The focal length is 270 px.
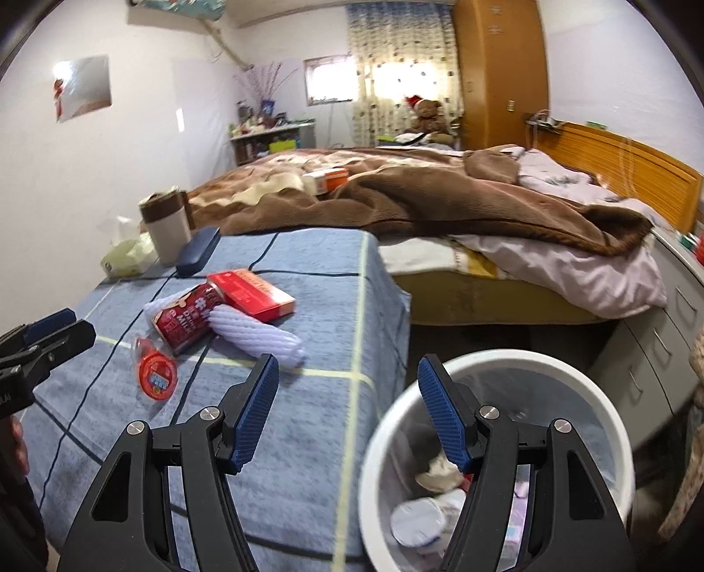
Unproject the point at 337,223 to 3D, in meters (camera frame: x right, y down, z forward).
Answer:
(-0.018, -0.165, 0.641)

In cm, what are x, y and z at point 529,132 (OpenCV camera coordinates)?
(128.0, -110.6, 130.5)

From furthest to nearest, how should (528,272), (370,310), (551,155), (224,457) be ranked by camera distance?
(551,155), (528,272), (370,310), (224,457)

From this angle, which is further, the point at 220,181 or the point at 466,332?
the point at 220,181

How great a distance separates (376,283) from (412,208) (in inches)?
13.78

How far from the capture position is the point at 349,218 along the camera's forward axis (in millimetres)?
650

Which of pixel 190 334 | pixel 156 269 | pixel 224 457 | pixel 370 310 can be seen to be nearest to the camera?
pixel 224 457

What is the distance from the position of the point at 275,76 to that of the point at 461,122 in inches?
74.31

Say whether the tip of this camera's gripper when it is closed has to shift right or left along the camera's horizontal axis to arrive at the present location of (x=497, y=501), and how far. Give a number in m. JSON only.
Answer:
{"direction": "right", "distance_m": 0.034}

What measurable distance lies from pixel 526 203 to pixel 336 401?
63.5 centimetres

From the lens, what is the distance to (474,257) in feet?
1.885

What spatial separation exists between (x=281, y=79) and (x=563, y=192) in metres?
2.663

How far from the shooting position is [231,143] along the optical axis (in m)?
2.147

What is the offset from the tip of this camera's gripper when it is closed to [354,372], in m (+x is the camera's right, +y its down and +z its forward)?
(0.007, 0.034, 0.102)

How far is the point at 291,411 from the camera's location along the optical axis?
0.202 m

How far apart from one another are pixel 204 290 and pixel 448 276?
490mm

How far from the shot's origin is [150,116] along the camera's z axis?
3.772 ft

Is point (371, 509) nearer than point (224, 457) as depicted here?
No

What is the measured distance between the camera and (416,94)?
1982mm

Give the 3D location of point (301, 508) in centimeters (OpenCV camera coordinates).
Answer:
(-2.9, 14.4, 13.7)

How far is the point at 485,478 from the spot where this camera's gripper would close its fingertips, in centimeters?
8.8

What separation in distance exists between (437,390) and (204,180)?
235.4 centimetres

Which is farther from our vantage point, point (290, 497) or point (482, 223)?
point (482, 223)

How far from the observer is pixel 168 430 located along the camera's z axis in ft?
0.218

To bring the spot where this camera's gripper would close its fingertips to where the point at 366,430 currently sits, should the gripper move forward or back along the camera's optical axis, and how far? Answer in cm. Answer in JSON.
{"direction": "forward", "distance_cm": 6.3}

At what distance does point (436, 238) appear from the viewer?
0.637 m

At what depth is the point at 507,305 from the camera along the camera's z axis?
577 millimetres
